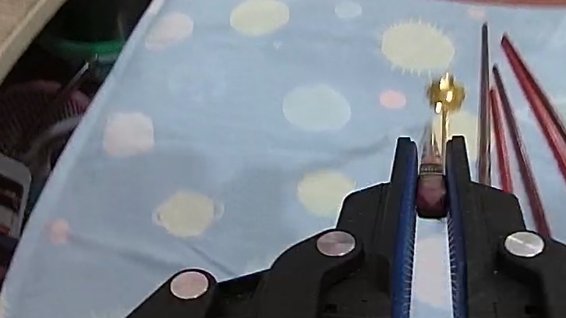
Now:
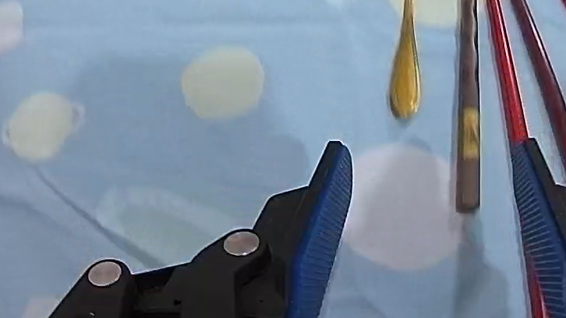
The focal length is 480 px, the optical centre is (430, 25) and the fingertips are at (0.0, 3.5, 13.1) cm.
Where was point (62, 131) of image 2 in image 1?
[207, 219]
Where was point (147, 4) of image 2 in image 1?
[259, 130]
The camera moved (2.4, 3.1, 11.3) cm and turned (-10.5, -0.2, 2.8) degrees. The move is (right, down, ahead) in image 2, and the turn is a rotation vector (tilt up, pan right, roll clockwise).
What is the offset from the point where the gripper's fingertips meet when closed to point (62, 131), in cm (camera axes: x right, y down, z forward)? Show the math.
In image 1: (207, 219)
Lens distortion: too large to triangulate
Depth by eye: about 15.1 cm
Right of the camera: about -15.1 cm
Down from the camera: about 4.4 cm
Offset = (right, down, depth) - fingertips = (-15.1, 4.4, 15.1) - (0.0, 3.5, 13.1) = (-15.1, 0.9, 2.0) cm
Between the fingers? no
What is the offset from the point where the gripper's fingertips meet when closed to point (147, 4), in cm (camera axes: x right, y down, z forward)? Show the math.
In image 1: (259, 130)
Lens distortion: too large to triangulate
Depth by eye: about 20.0 cm
Right of the camera: about -13.5 cm
Down from the camera: about -1.0 cm
Offset = (right, down, depth) - fingertips = (-13.5, -1.0, 20.0) - (0.0, 3.5, 13.1) = (-13.5, -4.5, 6.9) cm
Between the fingers? no
